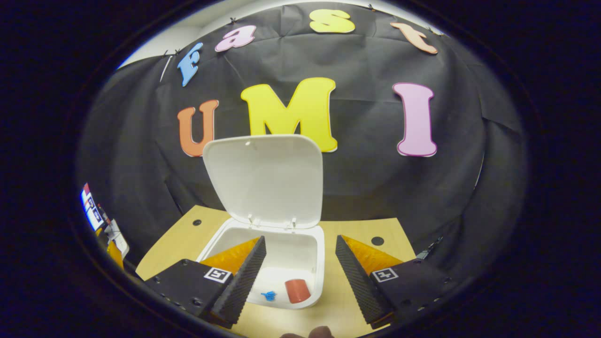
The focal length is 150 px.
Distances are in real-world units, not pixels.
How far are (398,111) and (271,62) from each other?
49.8 cm

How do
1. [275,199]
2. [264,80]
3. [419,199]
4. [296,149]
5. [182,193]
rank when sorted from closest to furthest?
[296,149] < [275,199] < [264,80] < [419,199] < [182,193]

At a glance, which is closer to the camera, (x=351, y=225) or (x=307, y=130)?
(x=307, y=130)

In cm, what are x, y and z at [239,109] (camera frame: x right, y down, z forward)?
(-24.2, -28.3, 49.5)

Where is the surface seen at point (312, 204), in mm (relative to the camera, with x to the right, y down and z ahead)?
(17, 55, 230)

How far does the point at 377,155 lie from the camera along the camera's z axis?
0.456 m

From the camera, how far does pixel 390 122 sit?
40.1 cm

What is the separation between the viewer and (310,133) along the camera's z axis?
480mm

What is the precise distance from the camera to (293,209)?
0.243 meters

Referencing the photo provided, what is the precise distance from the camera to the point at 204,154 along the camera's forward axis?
201mm

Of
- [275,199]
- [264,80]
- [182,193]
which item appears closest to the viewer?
[275,199]

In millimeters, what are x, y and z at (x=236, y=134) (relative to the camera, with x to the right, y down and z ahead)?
(-258, -179, 534)

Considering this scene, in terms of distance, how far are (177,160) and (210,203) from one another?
358mm

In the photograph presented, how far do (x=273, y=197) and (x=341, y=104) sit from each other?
1.290 feet

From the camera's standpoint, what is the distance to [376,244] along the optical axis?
471 millimetres

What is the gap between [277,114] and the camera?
476 millimetres

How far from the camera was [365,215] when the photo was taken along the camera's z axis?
1.958ft

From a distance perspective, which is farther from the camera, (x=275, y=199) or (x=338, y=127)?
(x=338, y=127)

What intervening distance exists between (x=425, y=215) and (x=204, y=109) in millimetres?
1170

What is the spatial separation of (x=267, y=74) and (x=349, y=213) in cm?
71.0

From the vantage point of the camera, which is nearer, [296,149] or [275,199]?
[296,149]

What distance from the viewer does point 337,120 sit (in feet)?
1.467

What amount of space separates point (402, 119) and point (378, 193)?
0.326 meters
